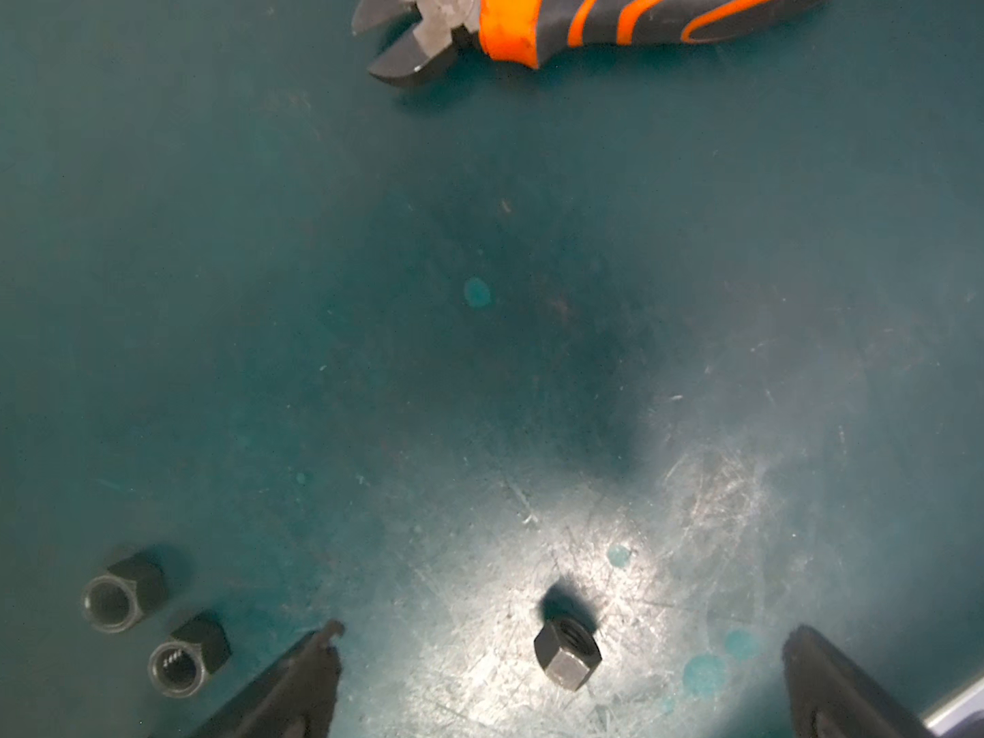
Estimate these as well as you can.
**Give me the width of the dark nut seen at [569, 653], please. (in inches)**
About 0.8 in.

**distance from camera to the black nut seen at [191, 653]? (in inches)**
6.5 in, roughly.

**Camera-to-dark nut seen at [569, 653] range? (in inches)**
Looks like 6.0 in.

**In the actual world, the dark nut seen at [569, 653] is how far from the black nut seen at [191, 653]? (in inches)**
I get 5.3 in.

